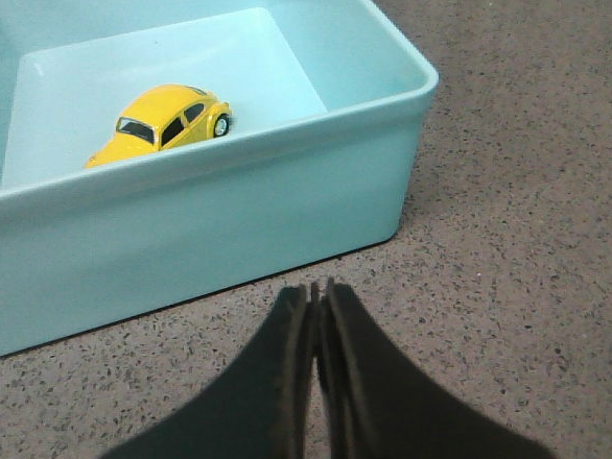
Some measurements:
pixel x=353, y=322 camera depth - 10.0 cm
pixel x=313, y=193 depth value - 22.9 cm
camera depth of pixel x=131, y=222 - 20.8 cm
lens-to-pixel x=453, y=225 distance - 28.9 cm
